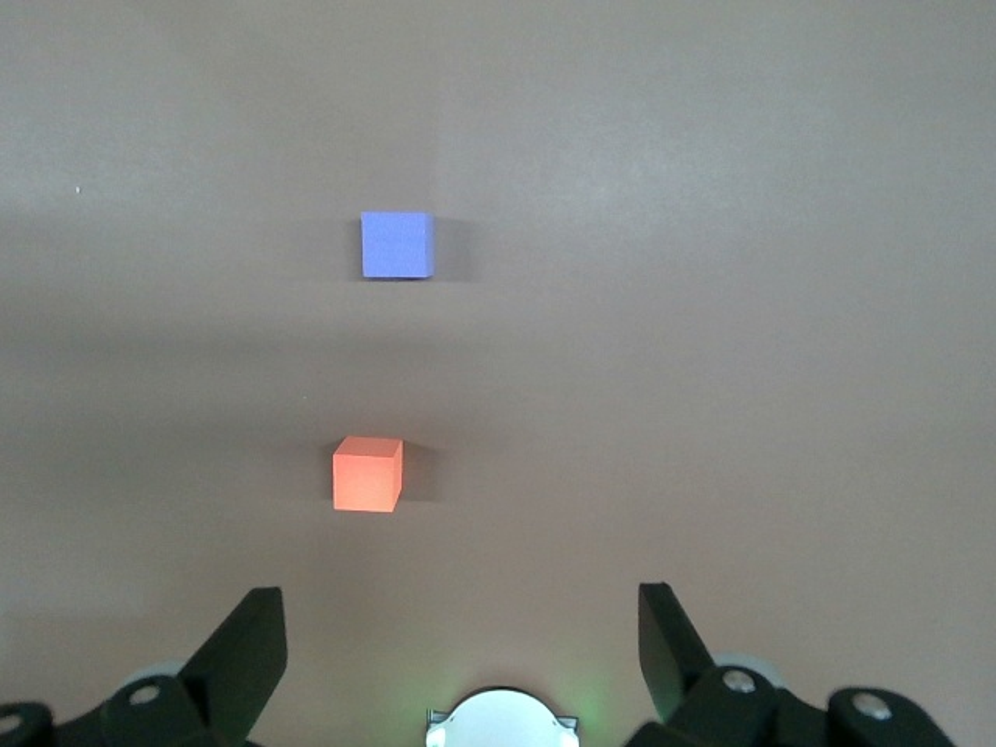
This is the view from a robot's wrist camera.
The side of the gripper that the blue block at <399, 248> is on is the left.
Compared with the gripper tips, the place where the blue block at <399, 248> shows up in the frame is higher.
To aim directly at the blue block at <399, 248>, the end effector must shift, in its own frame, up.
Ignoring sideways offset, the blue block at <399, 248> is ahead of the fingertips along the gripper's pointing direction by 41.7 cm.
